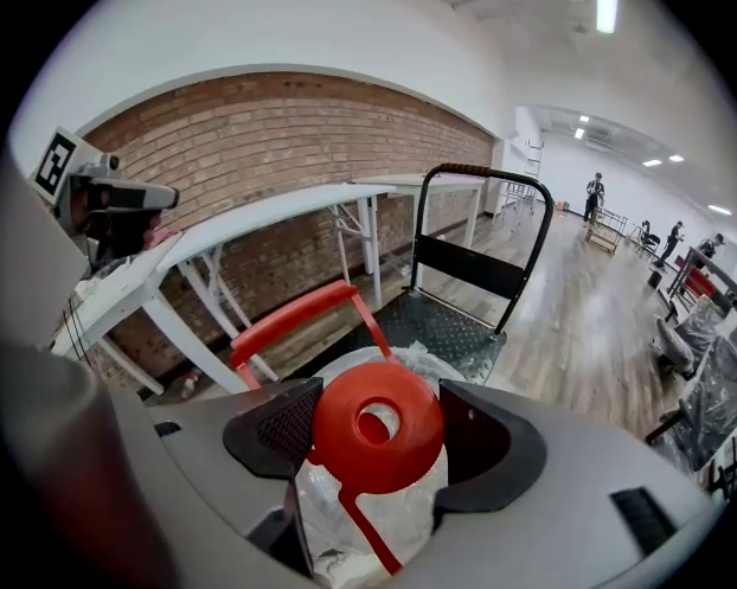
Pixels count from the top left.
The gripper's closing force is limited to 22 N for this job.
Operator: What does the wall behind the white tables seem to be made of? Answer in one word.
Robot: Brick
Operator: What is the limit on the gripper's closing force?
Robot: The closing force is limited to 22 N.
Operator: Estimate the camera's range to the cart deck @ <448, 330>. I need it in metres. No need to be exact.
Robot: 0.78 m
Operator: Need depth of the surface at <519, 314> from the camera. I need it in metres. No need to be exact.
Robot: 0.99 m
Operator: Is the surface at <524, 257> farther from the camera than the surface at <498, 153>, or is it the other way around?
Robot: the surface at <498, 153>
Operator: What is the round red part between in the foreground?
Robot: It is between the two black-padded jaws of the gripper.
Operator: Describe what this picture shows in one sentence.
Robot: A gripper holds a round red plastic part with a hole in it, in a large room with white tables, a black platform cart and a few people in the background.
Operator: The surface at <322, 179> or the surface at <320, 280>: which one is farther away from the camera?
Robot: the surface at <320, 280>
